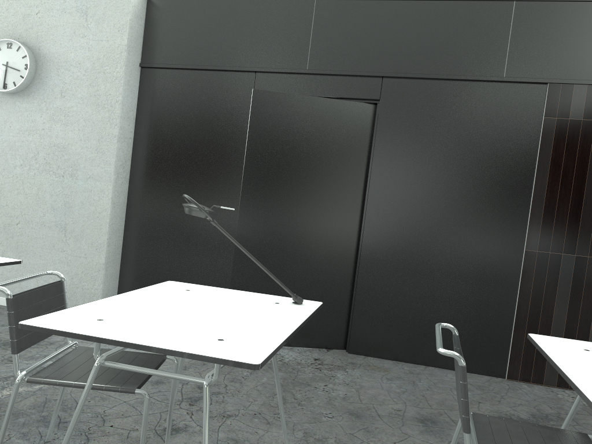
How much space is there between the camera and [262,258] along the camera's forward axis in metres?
3.65

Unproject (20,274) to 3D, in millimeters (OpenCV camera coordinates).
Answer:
(-2177, 413, 4051)

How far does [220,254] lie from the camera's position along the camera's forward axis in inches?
153

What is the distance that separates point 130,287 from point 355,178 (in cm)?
197

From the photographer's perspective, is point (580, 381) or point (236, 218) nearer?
point (580, 381)

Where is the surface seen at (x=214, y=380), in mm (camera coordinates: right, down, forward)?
(-229, 443, 1437)

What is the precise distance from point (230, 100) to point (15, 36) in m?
1.82

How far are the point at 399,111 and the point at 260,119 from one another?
0.97 m

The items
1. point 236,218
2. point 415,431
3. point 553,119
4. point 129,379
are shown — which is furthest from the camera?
point 236,218

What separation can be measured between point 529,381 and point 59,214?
142 inches

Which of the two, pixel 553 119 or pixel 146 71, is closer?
pixel 553 119

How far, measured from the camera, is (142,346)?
1319 mm

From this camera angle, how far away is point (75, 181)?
154 inches

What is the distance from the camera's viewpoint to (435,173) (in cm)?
353

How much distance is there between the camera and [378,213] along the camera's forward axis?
11.9 ft

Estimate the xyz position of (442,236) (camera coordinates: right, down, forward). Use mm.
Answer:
(1008, 101, 3525)

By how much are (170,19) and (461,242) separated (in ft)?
9.05

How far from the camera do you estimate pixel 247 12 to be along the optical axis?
385cm

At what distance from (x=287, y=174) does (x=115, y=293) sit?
1706mm

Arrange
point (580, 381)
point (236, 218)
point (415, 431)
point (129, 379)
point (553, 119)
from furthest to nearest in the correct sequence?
point (236, 218)
point (553, 119)
point (415, 431)
point (129, 379)
point (580, 381)

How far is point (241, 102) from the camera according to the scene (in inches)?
152

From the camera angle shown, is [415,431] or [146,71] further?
[146,71]

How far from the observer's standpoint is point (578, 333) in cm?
334
